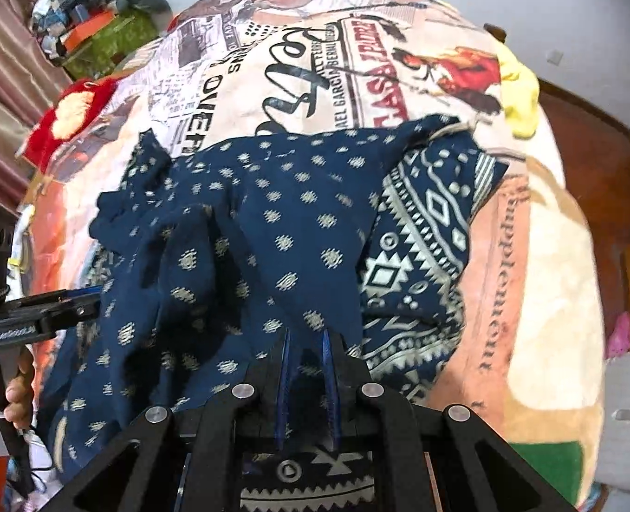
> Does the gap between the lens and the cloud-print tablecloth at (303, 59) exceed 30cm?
Not in this picture.
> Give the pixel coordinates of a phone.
No phone in this image.
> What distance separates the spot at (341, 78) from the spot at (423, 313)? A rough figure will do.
27cm.
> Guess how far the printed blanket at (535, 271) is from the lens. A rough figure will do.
18cm.
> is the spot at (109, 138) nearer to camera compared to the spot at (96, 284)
Nope.
